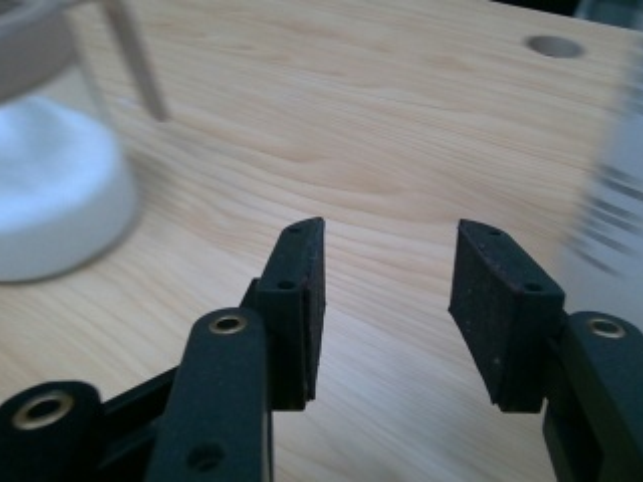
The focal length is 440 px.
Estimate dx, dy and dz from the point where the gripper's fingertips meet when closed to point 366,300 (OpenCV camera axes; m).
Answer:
(0.001, 0.018, 0.066)

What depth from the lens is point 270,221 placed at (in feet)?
0.693

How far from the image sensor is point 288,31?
1.243 ft

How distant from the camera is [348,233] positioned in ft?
0.671

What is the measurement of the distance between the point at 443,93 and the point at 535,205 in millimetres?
122

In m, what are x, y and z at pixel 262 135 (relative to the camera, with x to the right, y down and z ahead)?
(-0.035, -0.063, 0.264)

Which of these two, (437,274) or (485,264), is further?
(437,274)

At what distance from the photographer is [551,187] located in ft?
0.740

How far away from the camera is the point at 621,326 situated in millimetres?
67

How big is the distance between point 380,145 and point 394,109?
0.143ft

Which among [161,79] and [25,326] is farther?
[161,79]

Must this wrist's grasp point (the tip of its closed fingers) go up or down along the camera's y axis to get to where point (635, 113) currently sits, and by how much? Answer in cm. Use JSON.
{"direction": "up", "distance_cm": 3.7}

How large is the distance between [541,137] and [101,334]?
10.09 inches

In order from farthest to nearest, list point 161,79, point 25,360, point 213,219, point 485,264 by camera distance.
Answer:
point 161,79, point 213,219, point 25,360, point 485,264

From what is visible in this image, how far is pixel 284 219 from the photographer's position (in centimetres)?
21.2

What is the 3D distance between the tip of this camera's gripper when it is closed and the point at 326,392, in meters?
0.062

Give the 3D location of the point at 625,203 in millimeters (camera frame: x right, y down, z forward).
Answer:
(77, -9, 105)

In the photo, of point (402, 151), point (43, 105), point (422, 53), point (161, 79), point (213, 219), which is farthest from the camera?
point (422, 53)

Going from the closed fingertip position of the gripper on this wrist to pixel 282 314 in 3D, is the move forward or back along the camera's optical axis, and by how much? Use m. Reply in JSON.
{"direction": "back", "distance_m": 0.037}

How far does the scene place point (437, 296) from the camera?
0.583 ft

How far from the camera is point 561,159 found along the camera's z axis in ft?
0.801

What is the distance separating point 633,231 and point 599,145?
7.19 inches

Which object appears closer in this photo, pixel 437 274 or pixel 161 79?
pixel 437 274

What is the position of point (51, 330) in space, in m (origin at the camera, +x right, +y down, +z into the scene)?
(-0.101, 0.034, 0.171)

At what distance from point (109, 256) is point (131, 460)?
15.2 cm

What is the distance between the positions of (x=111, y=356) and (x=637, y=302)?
17.0 centimetres

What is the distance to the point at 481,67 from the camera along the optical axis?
329 mm
